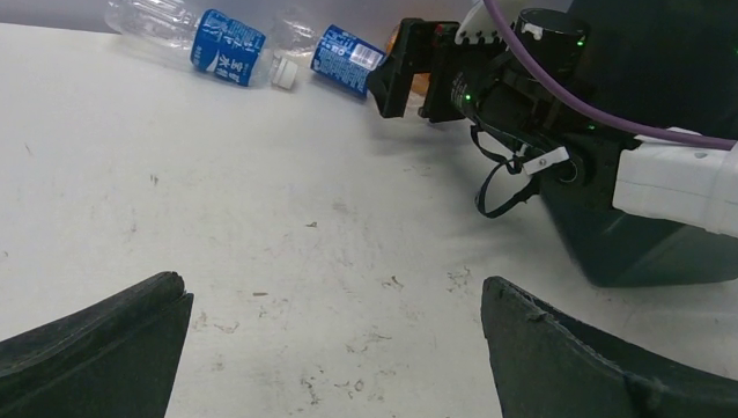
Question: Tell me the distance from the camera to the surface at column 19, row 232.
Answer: ~39.7 cm.

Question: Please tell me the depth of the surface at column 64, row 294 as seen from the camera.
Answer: ~37.5 cm.

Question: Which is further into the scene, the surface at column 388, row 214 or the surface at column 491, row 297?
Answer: The surface at column 388, row 214.

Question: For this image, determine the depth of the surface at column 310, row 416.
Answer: ~36.9 cm.

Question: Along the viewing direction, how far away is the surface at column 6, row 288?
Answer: ~36.6 cm.

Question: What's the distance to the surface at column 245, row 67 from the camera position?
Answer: ~56.9 cm.

